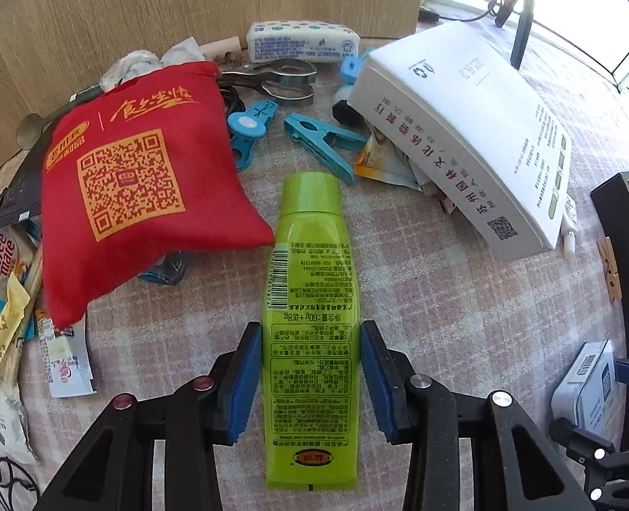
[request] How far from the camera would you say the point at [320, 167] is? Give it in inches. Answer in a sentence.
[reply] The point at [320, 167] lies at roughly 6 inches from the camera.
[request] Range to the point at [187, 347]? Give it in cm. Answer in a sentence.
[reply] The point at [187, 347] lies at roughly 13 centimetres from the camera.
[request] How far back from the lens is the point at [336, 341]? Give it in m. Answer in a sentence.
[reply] Relative to the camera, the point at [336, 341] sits at a depth of 0.11 metres.
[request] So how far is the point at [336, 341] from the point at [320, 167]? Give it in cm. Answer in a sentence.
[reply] The estimated distance from the point at [320, 167] to the point at [336, 341] is 10 centimetres.
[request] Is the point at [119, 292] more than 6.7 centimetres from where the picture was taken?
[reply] Yes.
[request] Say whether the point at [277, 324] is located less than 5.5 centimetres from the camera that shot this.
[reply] No.
